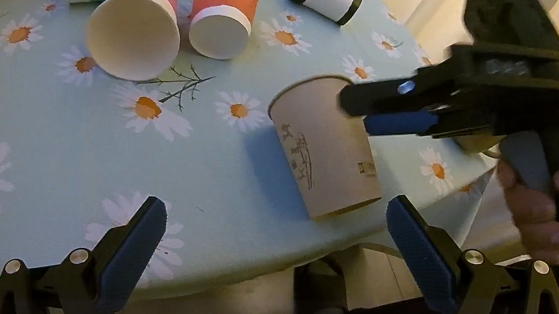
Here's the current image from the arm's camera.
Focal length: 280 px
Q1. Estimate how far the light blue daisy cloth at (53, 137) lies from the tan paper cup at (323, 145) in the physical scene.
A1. 18.7 cm.

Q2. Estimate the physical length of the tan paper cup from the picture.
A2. 8.8 cm.

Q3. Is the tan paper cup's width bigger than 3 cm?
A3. Yes.

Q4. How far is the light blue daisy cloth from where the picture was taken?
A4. 14.7 cm.

